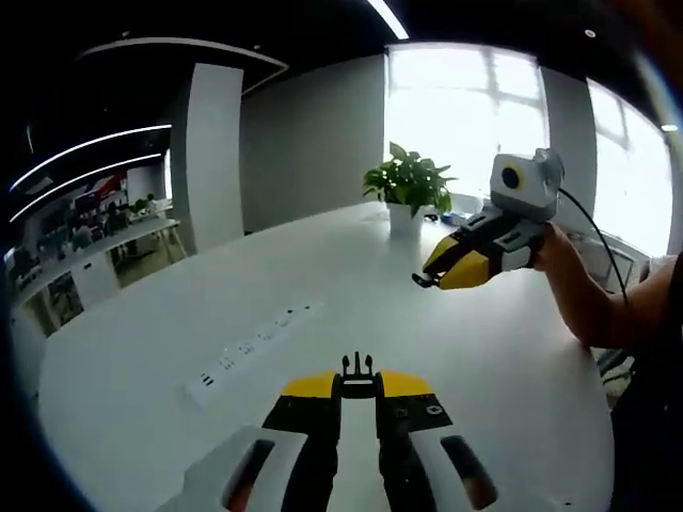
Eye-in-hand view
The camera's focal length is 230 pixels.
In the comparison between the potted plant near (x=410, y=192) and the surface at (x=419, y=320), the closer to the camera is the surface at (x=419, y=320).
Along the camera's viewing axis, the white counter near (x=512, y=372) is 247mm out.
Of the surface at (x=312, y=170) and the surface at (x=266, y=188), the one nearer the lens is the surface at (x=312, y=170).
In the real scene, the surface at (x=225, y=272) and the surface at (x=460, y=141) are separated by 2273mm, point to point.
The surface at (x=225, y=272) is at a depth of 555mm.
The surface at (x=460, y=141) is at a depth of 1789mm.
